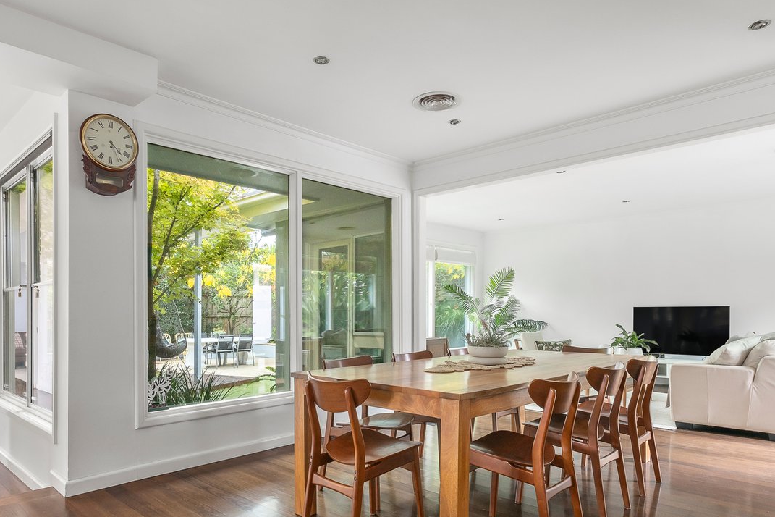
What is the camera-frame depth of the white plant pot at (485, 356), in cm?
340.4
